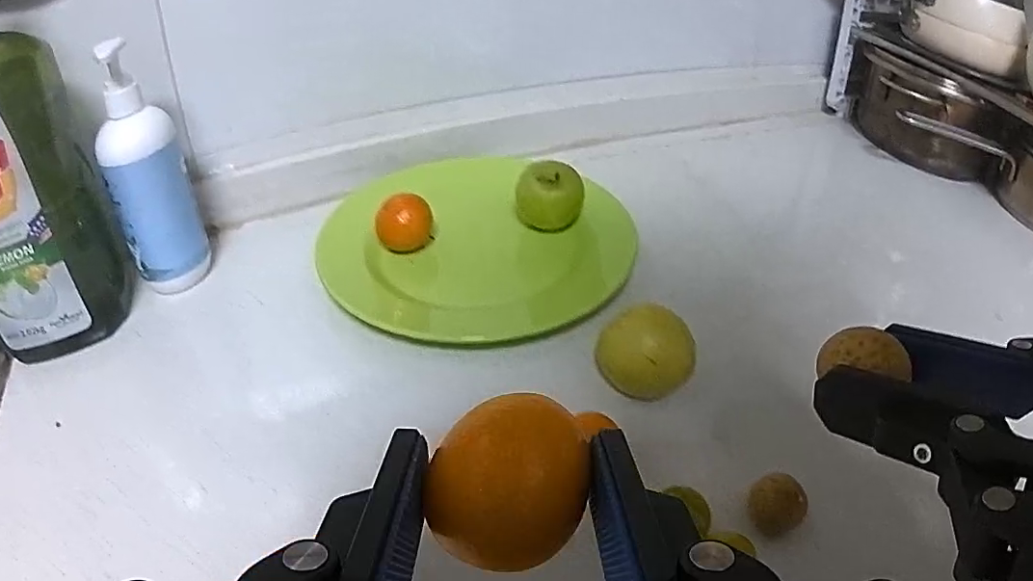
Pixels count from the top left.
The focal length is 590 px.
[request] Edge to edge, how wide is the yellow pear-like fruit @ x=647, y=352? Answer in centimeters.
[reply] 5.0 cm
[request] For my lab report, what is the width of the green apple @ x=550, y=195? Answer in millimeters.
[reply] 50 mm
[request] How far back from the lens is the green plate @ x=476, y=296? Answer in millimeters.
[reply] 376 mm
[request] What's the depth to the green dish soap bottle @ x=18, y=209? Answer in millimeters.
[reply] 266 mm
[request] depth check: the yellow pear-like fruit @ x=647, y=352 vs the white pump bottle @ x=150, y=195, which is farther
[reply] the white pump bottle
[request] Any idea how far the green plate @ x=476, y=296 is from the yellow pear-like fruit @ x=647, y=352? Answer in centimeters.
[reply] 12.9 cm
